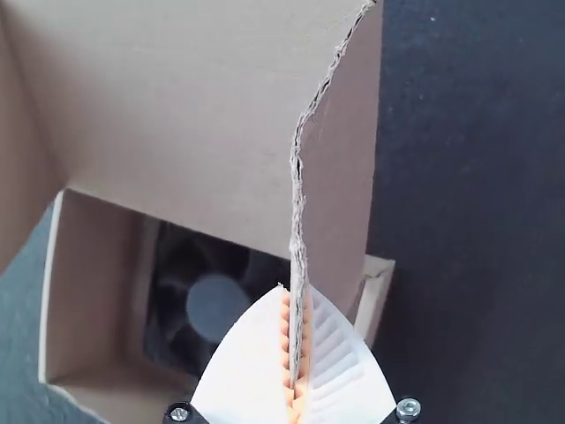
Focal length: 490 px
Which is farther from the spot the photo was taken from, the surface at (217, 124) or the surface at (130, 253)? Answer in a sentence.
The surface at (130, 253) is further.
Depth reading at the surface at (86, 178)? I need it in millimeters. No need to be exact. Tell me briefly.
Roughly 230 millimeters from the viewpoint.
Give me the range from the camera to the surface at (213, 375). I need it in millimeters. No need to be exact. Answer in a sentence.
The surface at (213, 375) sits about 117 millimeters away.
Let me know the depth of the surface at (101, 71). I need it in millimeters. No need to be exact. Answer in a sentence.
The camera is 188 millimeters from the surface at (101, 71).
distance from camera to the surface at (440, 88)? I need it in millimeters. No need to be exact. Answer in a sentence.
The surface at (440, 88) sits about 269 millimeters away.
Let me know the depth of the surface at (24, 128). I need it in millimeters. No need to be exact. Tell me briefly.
Maybe 201 millimeters.
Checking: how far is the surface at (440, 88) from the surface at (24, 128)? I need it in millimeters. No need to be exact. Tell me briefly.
Roughly 234 millimeters in a straight line.
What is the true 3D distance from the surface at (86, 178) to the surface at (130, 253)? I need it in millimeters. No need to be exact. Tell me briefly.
93 millimeters or so.
